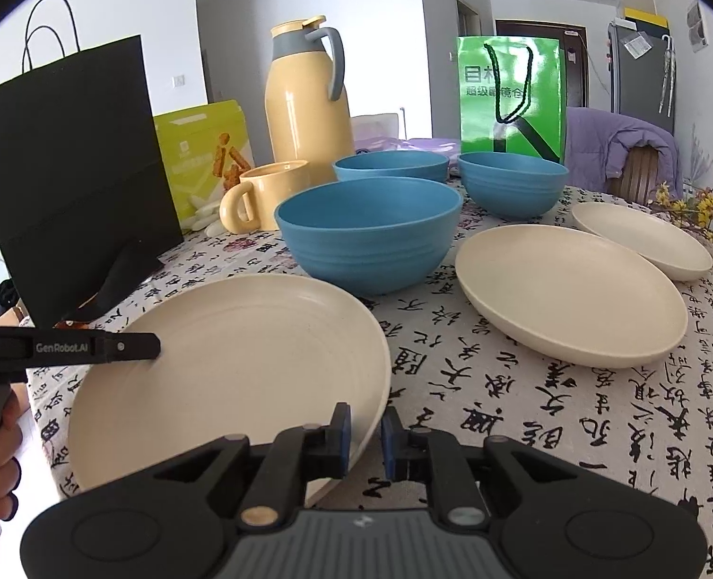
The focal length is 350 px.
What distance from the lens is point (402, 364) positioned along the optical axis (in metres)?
0.215

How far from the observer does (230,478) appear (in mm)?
68

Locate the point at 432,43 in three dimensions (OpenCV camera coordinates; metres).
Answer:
(0.602, -2.078, 2.361)

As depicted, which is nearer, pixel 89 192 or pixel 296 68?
pixel 89 192

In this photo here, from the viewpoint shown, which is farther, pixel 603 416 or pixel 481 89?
pixel 481 89

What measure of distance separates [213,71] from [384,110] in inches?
97.43

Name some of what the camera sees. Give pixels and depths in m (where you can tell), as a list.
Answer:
- cream plate (231,367): 0.201 m
- black paper bag (75,178)
- green bag (510,93): 0.465 m

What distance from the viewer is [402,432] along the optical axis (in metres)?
0.096

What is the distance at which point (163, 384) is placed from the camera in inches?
7.47

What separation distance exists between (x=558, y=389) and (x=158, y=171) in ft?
1.691

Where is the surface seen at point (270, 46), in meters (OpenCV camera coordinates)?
(-0.908, -2.607, 2.999)

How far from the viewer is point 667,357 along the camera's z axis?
181mm

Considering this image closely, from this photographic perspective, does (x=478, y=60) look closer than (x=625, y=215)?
No

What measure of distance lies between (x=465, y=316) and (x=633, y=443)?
15.0cm

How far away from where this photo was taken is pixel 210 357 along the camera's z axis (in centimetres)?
20.8

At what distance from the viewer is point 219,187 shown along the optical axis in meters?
0.567

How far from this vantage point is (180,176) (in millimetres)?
488

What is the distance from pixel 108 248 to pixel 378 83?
290.9cm
